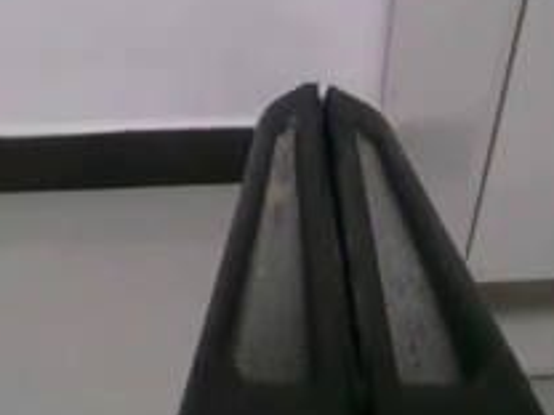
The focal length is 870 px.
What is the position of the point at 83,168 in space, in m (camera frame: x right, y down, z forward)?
(-0.172, -0.035, 0.772)

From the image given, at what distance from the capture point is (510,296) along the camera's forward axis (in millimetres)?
690

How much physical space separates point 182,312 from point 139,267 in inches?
2.31

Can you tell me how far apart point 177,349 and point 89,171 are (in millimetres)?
188

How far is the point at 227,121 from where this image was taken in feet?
2.513

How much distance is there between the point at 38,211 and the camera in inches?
30.44

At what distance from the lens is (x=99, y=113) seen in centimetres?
74.5

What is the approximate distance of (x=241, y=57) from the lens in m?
0.723

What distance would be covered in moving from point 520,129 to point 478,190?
50mm

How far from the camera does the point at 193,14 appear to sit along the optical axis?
0.691 m

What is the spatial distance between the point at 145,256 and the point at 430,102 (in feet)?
0.946

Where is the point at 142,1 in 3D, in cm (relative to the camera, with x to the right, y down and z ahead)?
(-10.6, -16.3, 67.6)

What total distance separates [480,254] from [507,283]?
0.495ft

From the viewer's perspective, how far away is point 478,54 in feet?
1.549

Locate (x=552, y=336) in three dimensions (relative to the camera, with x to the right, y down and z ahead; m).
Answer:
(0.210, 0.098, 0.682)

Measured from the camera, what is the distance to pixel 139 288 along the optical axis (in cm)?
72.3

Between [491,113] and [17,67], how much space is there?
40.7 cm

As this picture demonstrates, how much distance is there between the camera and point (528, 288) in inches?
27.49
